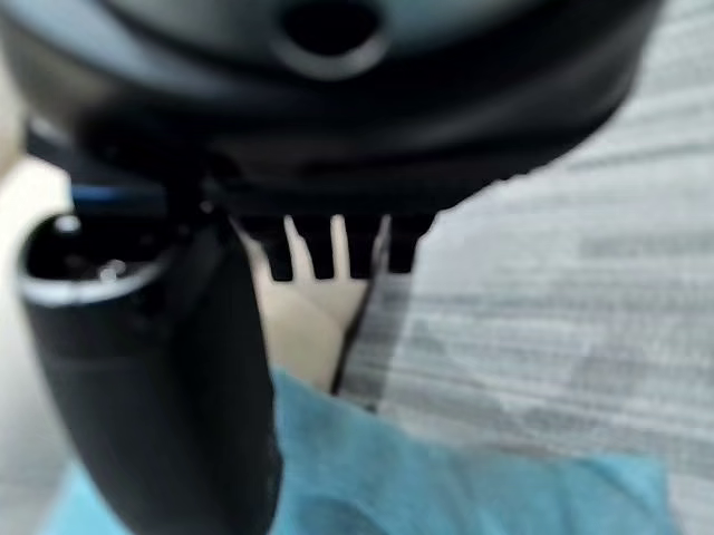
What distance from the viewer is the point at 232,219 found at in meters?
0.078

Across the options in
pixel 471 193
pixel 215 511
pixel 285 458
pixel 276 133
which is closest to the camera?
pixel 276 133

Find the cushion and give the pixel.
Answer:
[470, 489]

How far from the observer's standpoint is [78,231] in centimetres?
6.7

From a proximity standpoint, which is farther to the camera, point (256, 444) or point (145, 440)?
point (256, 444)

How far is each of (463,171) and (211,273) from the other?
0.185 ft

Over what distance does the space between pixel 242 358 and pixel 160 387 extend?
0.84 inches

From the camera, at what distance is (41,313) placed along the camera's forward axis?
60 millimetres

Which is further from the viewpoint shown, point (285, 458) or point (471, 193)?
point (285, 458)

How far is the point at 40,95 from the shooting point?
5.1 centimetres

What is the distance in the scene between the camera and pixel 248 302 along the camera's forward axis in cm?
8.8

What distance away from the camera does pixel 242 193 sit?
0.220 feet

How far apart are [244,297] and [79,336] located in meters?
0.034

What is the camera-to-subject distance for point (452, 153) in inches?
2.36

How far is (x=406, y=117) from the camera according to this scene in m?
0.052

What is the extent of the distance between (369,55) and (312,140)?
0.015 m

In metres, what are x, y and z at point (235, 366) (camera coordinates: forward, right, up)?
(0.086, -0.031, -0.022)

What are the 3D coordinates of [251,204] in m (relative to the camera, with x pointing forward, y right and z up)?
(0.071, -0.022, 0.016)
